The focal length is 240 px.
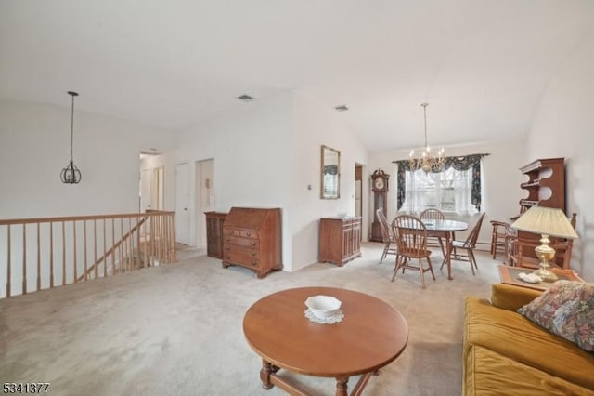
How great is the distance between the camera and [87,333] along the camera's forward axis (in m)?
2.03

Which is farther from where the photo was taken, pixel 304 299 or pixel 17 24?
pixel 17 24

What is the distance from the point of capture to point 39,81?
3350 millimetres

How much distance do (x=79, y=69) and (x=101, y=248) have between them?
10.7ft

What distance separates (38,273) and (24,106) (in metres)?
3.01

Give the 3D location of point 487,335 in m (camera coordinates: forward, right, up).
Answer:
(1.33, 1.04, -0.75)

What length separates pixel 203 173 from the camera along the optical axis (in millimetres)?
5582

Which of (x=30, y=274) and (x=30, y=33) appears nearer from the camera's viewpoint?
(x=30, y=33)

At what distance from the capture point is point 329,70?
3.17 metres

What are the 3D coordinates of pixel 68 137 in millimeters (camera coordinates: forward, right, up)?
(4398, -4139, 1100)

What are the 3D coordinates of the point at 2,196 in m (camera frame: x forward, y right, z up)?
(3.82, -4.64, 0.02)

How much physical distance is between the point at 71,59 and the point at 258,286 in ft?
11.6

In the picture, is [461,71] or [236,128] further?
[236,128]

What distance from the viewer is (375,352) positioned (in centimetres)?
115

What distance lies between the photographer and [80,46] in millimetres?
2629

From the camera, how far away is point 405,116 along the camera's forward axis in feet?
15.4

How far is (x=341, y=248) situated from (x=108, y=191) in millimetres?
4674

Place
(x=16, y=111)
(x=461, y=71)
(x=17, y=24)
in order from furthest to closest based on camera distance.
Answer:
(x=16, y=111)
(x=461, y=71)
(x=17, y=24)

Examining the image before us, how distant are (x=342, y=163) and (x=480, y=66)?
2.61 m

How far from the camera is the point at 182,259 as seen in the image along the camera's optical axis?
4375 millimetres

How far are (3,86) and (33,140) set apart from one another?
0.91 meters

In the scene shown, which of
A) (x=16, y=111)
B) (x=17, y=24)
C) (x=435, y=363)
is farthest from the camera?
(x=16, y=111)

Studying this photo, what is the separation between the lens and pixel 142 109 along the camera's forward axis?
4.50 meters
